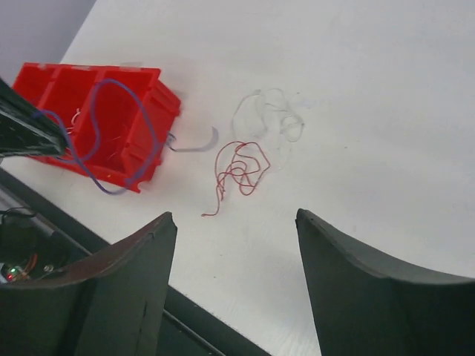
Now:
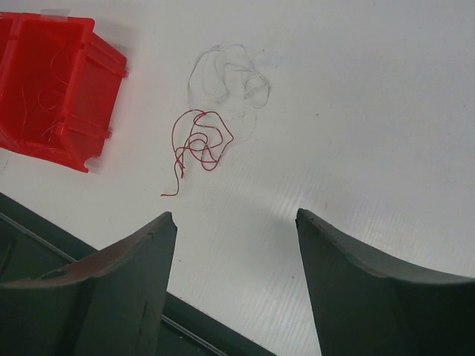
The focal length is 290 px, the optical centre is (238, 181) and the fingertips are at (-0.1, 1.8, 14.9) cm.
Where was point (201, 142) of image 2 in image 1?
[241, 170]
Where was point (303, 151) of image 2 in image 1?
[333, 180]
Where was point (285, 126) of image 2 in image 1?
[316, 157]
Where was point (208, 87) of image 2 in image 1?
[249, 124]
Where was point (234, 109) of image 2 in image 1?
[270, 142]
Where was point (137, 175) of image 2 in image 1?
[182, 196]
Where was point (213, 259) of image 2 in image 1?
[245, 276]
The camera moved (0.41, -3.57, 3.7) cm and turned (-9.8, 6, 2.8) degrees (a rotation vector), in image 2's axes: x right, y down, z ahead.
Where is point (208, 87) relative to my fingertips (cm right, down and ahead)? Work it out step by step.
Same point in image 1: (249, 124)
Lens distortion: small
Corrected for the turn = (249, 124) rotated by (9.8, -6, -2.8) degrees = (214, 70)
Shift in y = 70 - 87 = -17 px
Pixels from centre = 70 - 181 = -111 px
Depth = (focal length * move down - pixels from centre * move ahead) / shift = (290 * (-3.57) - (-111) * 3.7) / (-17) = (-1035.3 - (-410.7)) / (-17) = -624.6 / (-17) = 36.7 cm
Right of the camera = (x - centre x) * depth / focal length = (208 - 238) * 36.7 / 290 = -3.8 cm
Down from the camera = (y - centre y) * depth / focal length = (87 - 181) * 36.7 / 290 = -11.9 cm
Offset = (right, down, depth) - fingertips = (-3.8, -11.9, 36.7) - (-0.1, 1.8, 14.9) = (-3.7, -13.7, 21.8) cm
Would closing now pinch that exact spot? no
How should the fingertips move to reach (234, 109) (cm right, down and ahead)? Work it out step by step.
Same point in image 1: (270, 142)
Lens distortion: small
Corrected for the turn = (270, 142) rotated by (9.8, -6, -2.8) degrees = (237, 89)
Shift in y = 89 - 109 = -20 px
Pixels from centre = 89 - 181 = -92 px
Depth = (focal length * move down - pixels from centre * move ahead) / shift = (290 * (-3.57) - (-92) * 3.7) / (-20) = (-1035.3 - (-340.4)) / (-20) = -694.9 / (-20) = 34.7 cm
Right of the camera = (x - centre x) * depth / focal length = (234 - 238) * 34.7 / 290 = -0.5 cm
Down from the camera = (y - centre y) * depth / focal length = (109 - 181) * 34.7 / 290 = -8.6 cm
Offset = (right, down, depth) - fingertips = (-0.5, -8.6, 34.7) - (-0.1, 1.8, 14.9) = (-0.4, -10.4, 19.8) cm
Would closing now pinch that exact spot? no
